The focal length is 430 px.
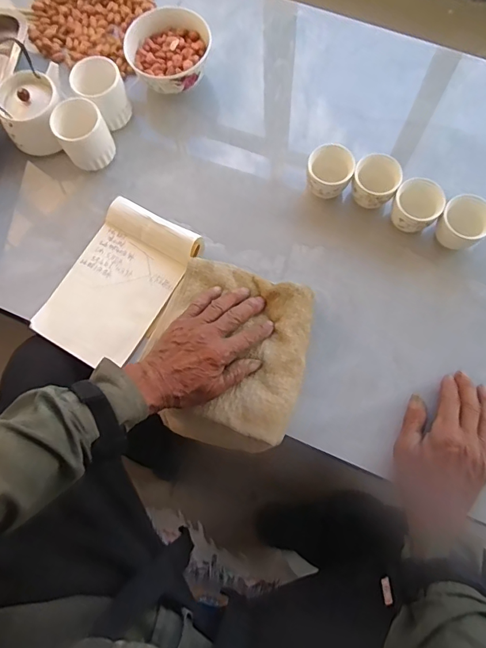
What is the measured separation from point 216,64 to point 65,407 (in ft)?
1.774

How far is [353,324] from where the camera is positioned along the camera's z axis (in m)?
0.532

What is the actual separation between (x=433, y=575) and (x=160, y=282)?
0.419 meters

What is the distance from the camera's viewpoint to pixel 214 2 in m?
0.673

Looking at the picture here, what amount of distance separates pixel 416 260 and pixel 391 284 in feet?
0.154

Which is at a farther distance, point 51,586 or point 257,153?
point 257,153

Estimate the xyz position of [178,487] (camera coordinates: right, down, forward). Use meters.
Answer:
(-0.140, 0.353, 0.939)

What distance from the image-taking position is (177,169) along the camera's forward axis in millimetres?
604

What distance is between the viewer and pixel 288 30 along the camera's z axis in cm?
64.9

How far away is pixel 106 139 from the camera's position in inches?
22.10

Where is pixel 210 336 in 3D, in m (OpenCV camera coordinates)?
(-0.035, 0.014, 0.468)

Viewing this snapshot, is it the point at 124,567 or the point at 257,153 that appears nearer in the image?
the point at 124,567

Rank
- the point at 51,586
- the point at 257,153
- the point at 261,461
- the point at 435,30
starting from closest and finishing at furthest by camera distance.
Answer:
the point at 51,586
the point at 257,153
the point at 261,461
the point at 435,30

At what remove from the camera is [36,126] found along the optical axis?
0.566 metres

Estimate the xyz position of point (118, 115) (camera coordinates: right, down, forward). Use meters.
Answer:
(-0.170, -0.284, 0.591)

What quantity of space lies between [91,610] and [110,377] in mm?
222

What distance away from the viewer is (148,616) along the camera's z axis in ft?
1.354

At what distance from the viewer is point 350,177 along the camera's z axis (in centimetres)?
53.3

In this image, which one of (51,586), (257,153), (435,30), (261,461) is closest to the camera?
(51,586)

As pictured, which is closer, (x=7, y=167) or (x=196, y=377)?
(x=196, y=377)

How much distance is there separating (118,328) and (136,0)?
50.7 cm

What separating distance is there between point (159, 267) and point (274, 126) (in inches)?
10.40

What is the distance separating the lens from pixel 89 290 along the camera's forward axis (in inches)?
21.68
